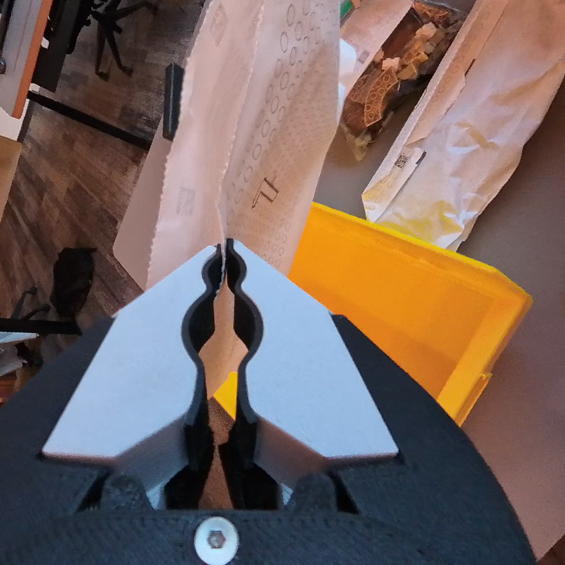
<question>The surface at (296, 238) vs the surface at (293, 120): how much deeper into the scene is the first?</question>
<answer>3.8 cm</answer>
<question>The surface at (87, 223) vs the yellow bin @ (405, 312): how much deeper into the scene is the first?</question>
<answer>211.1 cm</answer>
<question>The white paper bag @ (468, 113) vs the surface at (313, 101): how much deeper into the scene is the first?</question>
<answer>18.3 cm</answer>
<question>The surface at (472, 479) is how far from the camera?</question>
<answer>6.6 cm</answer>
<question>Work out how far the surface at (148, 438) is from the camera's viewpoint.</question>
<answer>6.4 cm</answer>
<question>Please report the distance between the lens and the surface at (404, 403).</question>
<answer>7.8 cm</answer>
